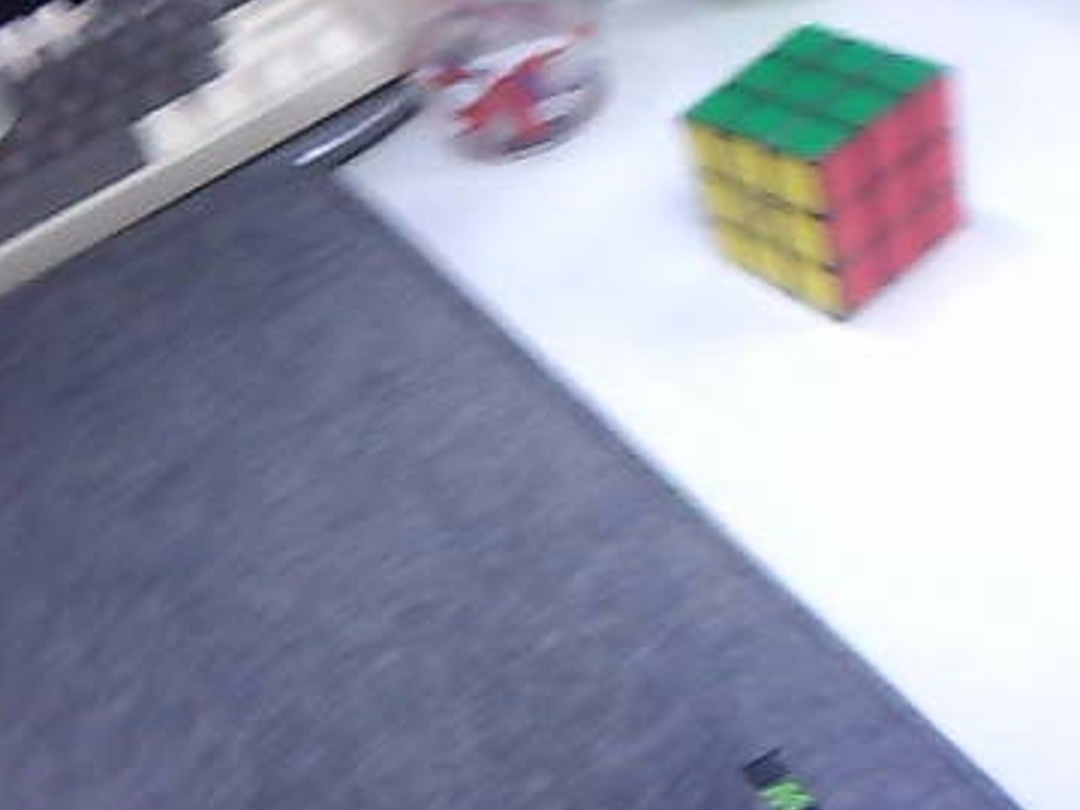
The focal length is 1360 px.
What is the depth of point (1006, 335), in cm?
38.5
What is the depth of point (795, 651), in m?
0.297
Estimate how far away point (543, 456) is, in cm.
36.6
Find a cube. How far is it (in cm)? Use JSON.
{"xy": [822, 146], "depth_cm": 37.4}
